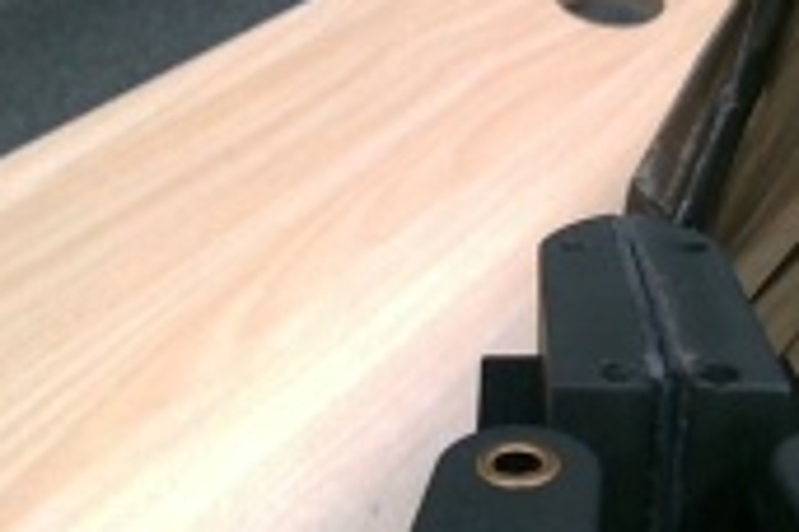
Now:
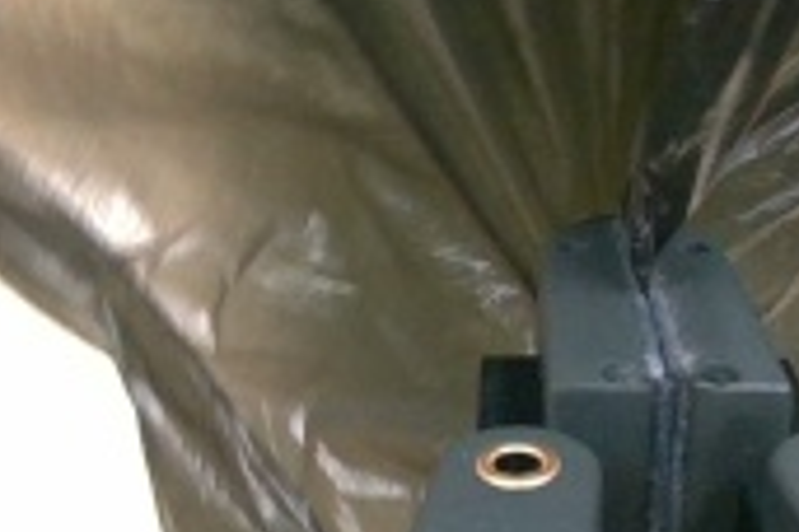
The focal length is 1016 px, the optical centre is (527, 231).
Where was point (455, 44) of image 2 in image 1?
out of view
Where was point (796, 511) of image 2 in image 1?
on the gripper
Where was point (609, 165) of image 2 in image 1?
out of view
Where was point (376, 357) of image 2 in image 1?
out of view
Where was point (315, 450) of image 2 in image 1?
out of view
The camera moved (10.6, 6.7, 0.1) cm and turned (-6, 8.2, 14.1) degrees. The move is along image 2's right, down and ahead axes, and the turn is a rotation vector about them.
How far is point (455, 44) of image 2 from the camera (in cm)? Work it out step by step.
Match in image 1: out of view, so can't triangulate
Estimated depth ≈ 11.0 cm
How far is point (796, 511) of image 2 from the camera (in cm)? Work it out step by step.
Match in image 1: it moves with the camera, so can't triangulate
Estimated depth ≈ 6.8 cm
